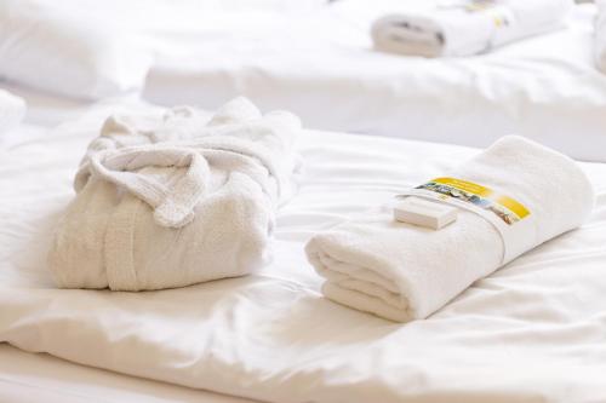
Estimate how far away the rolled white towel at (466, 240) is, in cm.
134.1
